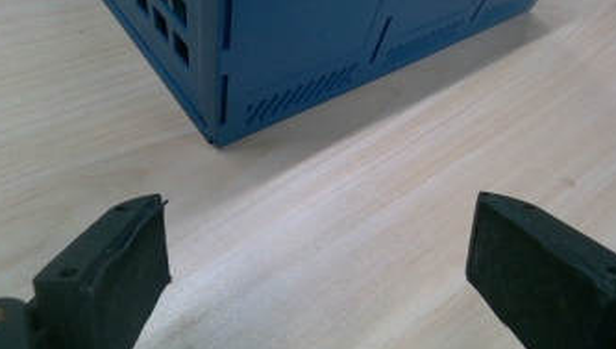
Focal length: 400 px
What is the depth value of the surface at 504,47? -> 25.9 centimetres.
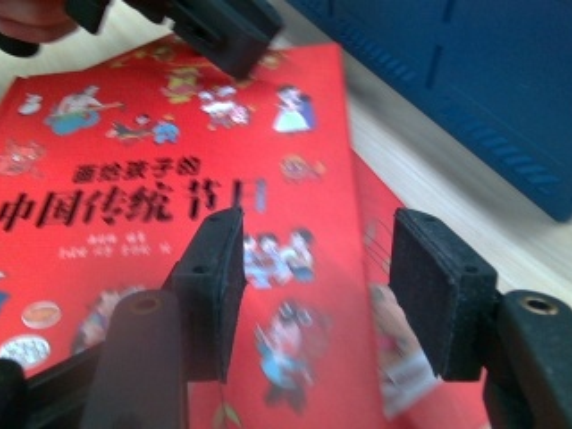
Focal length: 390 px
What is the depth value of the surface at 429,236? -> 8.3 centimetres.
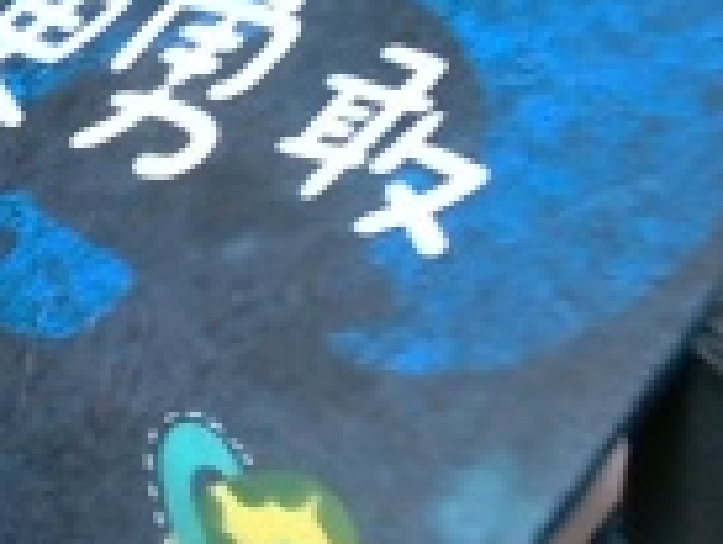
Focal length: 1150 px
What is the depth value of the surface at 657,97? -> 11.1 centimetres.
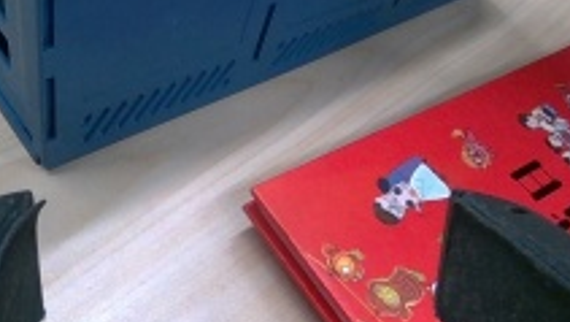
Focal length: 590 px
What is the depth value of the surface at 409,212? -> 18.8 centimetres.
